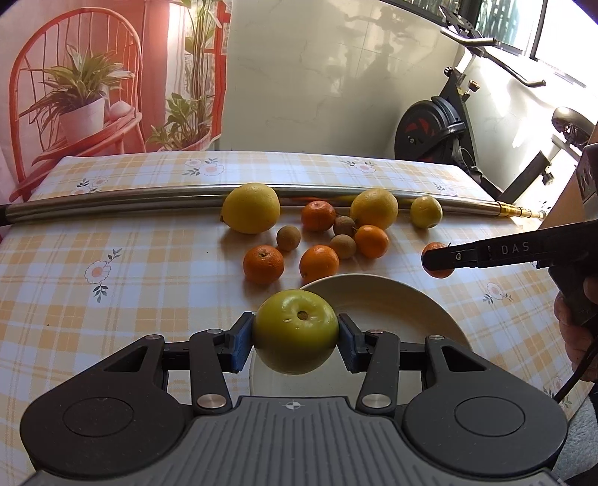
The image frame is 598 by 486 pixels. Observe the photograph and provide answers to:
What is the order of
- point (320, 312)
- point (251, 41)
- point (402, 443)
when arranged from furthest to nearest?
point (251, 41), point (320, 312), point (402, 443)

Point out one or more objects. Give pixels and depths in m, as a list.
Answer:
- green apple (295, 330): 0.121 m
- plate (392, 299): 0.257 m

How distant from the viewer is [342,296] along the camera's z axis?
252 millimetres

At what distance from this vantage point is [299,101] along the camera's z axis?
1290 millimetres

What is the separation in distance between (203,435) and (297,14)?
146.4 centimetres

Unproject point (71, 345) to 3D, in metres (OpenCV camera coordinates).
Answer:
(-0.197, 0.082, 0.179)

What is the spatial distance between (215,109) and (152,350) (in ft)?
3.895

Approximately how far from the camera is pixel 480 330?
0.854 ft

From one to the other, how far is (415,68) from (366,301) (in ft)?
5.298

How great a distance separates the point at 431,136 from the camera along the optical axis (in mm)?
1130

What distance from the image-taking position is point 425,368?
8.4cm

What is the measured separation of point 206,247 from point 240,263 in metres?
0.043

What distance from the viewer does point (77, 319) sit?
0.198 metres

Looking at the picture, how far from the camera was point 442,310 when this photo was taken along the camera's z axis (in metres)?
0.239

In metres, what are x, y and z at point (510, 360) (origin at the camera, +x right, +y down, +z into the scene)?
(0.251, 0.124, 0.232)

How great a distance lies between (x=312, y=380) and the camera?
0.203 metres

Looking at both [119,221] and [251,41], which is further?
[251,41]

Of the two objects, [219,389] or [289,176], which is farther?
[289,176]
